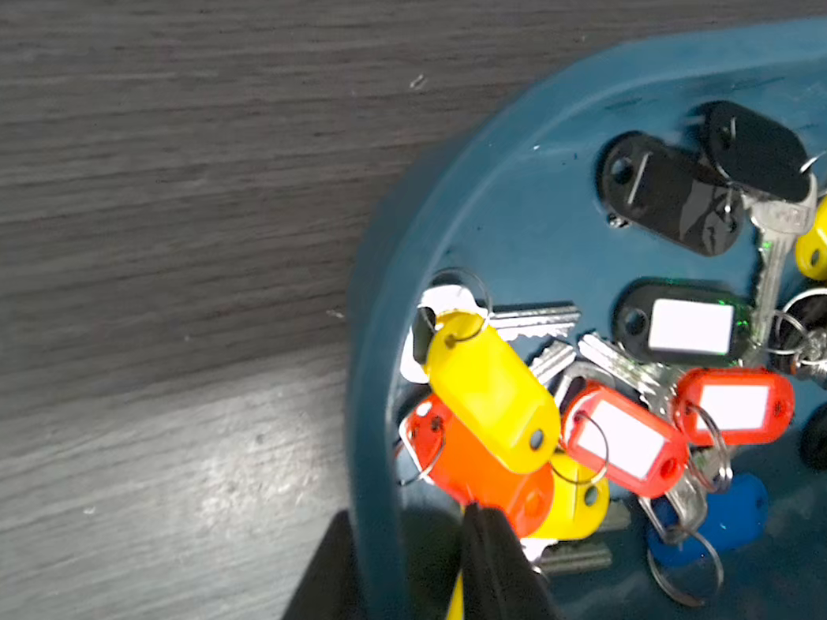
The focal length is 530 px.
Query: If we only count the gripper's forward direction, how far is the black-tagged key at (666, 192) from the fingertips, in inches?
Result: 2.4in
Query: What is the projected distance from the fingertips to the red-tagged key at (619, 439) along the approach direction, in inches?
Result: 1.5in
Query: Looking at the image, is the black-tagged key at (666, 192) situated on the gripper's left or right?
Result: right
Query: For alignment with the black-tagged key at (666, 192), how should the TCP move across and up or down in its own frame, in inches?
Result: 2.6in right, 1.6in up
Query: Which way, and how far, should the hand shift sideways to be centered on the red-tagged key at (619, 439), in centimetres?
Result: 5.5cm right
